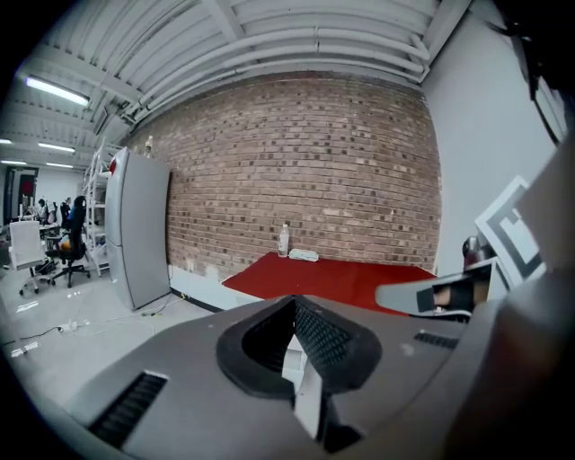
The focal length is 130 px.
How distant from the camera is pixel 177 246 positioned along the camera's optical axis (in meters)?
1.247

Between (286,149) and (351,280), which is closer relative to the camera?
(351,280)

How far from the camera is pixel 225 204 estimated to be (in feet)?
3.611

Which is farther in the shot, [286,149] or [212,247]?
[212,247]

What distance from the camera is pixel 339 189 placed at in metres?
0.935

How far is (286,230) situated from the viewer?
0.907 meters

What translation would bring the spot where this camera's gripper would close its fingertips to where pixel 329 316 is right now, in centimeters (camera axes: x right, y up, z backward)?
(1.7, 0.0, 3.9)

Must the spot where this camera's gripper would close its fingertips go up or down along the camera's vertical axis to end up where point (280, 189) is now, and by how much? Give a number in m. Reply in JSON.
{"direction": "up", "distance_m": 0.349}

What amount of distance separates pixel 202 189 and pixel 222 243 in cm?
56.1

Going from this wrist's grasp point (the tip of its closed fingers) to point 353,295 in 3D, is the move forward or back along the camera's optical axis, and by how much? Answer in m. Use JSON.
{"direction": "forward", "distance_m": 0.354}

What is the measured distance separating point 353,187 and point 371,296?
0.749 metres

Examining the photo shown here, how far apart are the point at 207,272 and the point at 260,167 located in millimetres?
1106

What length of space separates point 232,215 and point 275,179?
0.470 meters

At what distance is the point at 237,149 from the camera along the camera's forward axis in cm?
105.1

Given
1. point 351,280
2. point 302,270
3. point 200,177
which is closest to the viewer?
point 351,280

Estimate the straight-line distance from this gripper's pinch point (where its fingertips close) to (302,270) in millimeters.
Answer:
617

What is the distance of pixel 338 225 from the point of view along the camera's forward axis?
37.59 inches

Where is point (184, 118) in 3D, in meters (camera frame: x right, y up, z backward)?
(-1.277, 1.359, -1.145)

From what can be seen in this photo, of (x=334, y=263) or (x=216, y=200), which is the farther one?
(x=216, y=200)

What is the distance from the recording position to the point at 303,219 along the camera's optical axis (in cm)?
99.7

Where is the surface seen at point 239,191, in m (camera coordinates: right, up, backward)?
(-0.404, 0.300, -1.071)

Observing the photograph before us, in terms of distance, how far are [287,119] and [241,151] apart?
0.474 m

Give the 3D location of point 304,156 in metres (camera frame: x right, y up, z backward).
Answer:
(0.124, 0.545, -0.962)

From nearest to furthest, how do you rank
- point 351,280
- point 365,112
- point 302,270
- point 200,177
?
1. point 351,280
2. point 302,270
3. point 365,112
4. point 200,177

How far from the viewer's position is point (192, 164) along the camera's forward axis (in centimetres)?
114.6

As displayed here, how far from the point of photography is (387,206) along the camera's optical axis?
0.876 metres

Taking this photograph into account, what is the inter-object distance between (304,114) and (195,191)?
4.007 ft
